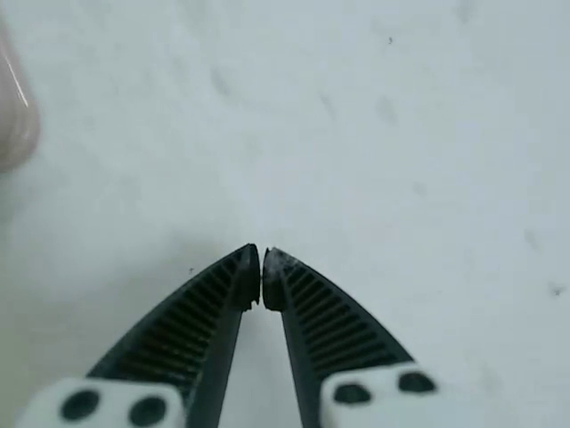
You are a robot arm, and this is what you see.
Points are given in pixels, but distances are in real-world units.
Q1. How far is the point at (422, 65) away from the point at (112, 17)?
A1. approx. 5.4 in

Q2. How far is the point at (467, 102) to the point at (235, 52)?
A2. approx. 4.3 in

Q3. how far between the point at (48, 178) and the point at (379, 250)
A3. approx. 5.7 in

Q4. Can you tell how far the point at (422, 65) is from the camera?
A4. approx. 7.3 in

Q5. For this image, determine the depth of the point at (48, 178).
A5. approx. 6.5 in

